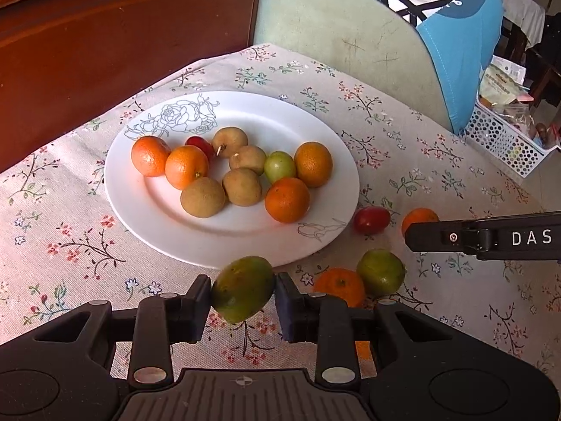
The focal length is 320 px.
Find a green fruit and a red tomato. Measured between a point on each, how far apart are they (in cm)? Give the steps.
Green fruit: at (243, 286), depth ≈ 14.4 cm
Red tomato: at (370, 219), depth ≈ 22.4 cm
Gap in the image plane ≈ 9.6 cm
Depth gap = 22.4 − 14.4 = 8.0 cm
Total distance = √(gap in the image plane² + depth gap²) = √(9.6² + 8.0²) = 12.5 cm
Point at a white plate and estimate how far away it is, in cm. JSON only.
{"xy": [147, 204], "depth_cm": 21.8}
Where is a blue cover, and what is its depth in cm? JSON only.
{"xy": [461, 33], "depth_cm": 26.2}
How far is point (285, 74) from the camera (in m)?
0.378
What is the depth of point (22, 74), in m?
0.211
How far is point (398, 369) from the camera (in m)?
0.057
